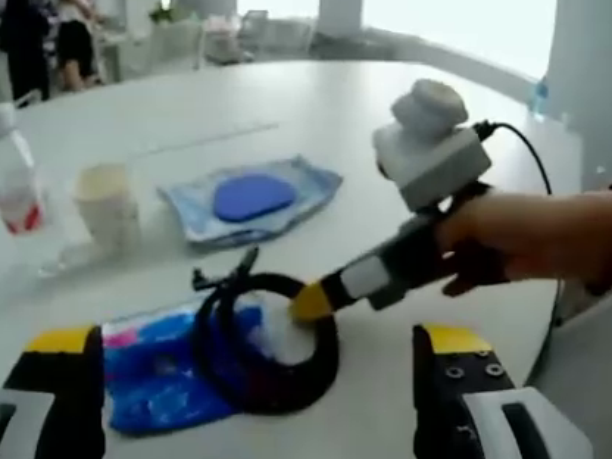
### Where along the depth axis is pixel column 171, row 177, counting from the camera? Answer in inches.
15.9 in

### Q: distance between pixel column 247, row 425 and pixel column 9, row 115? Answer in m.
0.301 m

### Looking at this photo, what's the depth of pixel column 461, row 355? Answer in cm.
8.6 cm

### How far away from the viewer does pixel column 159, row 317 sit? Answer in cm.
20.4 cm

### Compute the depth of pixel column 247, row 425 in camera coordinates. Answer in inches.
7.2 in

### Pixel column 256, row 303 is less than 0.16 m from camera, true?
no

